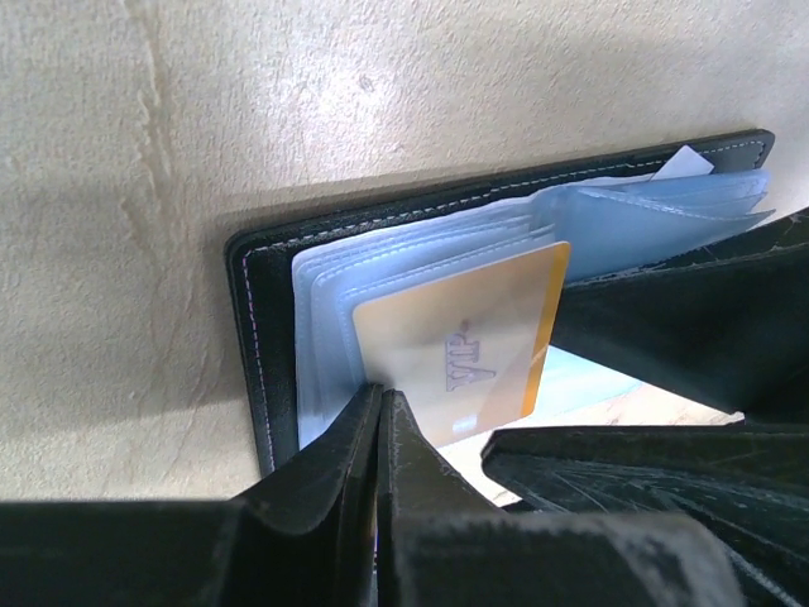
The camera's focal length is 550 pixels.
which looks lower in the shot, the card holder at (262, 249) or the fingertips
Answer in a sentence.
The fingertips are lower in the shot.
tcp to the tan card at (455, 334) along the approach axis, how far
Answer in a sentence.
To be level with the tan card at (455, 334), the gripper must still advance 0.9 cm.
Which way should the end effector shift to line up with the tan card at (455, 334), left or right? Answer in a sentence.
The lateral correction needed for the tan card at (455, 334) is to the right.
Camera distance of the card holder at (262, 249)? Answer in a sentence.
Relative to the camera, the card holder at (262, 249) sits at a depth of 10.6 cm.
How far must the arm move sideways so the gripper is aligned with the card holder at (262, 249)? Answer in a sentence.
Centering the tool tip on the card holder at (262, 249) calls for a sideways translation of 2.1 cm to the left.
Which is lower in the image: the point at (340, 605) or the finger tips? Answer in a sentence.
In the image, the point at (340, 605) appears lower than the finger tips.
